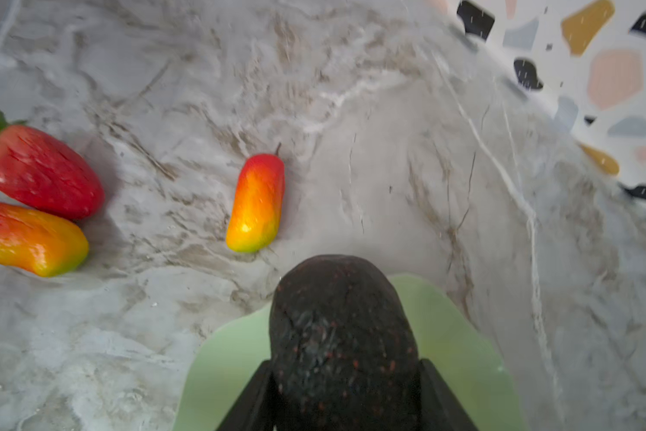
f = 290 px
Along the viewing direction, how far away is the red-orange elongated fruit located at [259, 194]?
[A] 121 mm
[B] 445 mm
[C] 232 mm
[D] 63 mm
[C] 232 mm
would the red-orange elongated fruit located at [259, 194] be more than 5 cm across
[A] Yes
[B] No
[B] No
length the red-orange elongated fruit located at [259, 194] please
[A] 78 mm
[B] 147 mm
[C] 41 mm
[A] 78 mm
